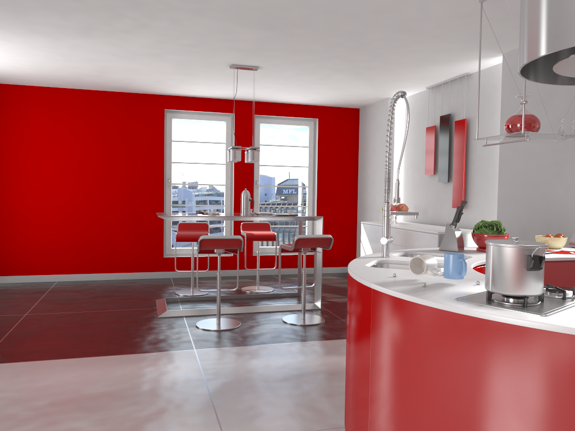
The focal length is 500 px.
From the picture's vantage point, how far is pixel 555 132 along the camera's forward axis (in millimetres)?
4130

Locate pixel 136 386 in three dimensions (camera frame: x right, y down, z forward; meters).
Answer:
(-0.96, 1.08, 3.15)

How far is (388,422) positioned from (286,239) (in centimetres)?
590

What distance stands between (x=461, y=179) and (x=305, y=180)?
109 inches

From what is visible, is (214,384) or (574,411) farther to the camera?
(214,384)

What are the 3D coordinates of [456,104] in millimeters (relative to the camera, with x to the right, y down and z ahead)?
(1963, -1292, 5774)

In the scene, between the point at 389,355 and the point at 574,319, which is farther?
the point at 389,355

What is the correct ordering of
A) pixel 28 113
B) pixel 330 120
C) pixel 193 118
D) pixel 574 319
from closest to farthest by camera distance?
pixel 574 319, pixel 28 113, pixel 193 118, pixel 330 120

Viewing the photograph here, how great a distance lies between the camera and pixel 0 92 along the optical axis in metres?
6.45

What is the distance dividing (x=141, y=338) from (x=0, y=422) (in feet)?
5.17

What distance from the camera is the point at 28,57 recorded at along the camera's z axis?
203 inches

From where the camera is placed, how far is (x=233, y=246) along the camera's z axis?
176 inches

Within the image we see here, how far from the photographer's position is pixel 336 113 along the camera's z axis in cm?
775

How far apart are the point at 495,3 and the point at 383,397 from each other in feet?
9.63

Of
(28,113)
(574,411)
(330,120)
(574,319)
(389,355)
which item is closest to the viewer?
(574,411)

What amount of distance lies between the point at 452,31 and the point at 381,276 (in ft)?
9.22

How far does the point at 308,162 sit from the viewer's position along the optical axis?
7.77m

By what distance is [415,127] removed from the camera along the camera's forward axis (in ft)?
21.8

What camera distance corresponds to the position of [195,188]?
732 centimetres

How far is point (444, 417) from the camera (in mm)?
1636

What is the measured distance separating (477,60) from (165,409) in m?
4.31

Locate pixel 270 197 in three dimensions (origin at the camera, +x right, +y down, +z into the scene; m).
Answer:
(-0.25, -0.28, 7.65)

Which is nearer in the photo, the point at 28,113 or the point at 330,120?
the point at 28,113
